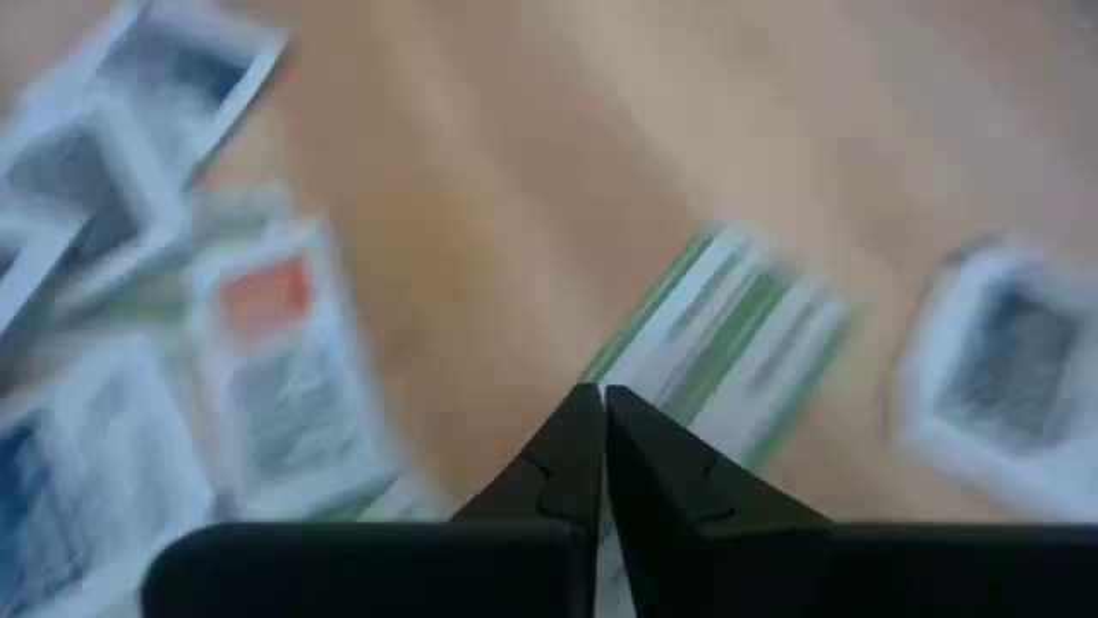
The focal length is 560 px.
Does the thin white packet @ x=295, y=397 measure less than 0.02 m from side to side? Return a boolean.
False
